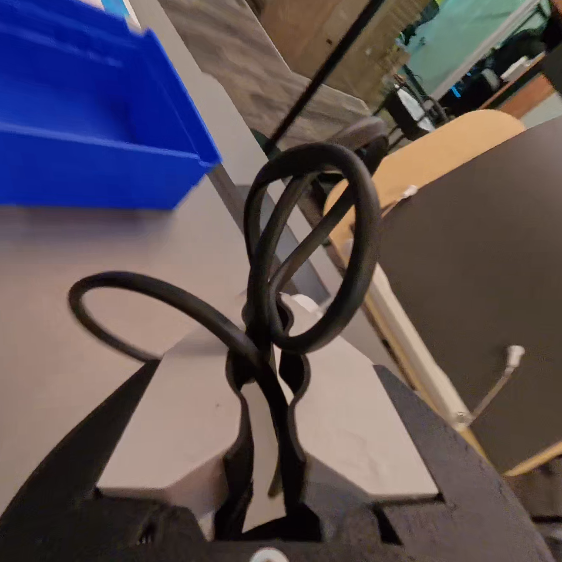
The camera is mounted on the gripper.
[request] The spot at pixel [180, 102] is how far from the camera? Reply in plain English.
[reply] I'd estimate 0.465 metres.
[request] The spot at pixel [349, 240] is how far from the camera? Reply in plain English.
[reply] I'd estimate 0.379 metres.
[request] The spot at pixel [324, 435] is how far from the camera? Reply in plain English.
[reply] I'd estimate 0.071 metres.
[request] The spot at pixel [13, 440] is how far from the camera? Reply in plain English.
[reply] I'd estimate 0.242 metres.
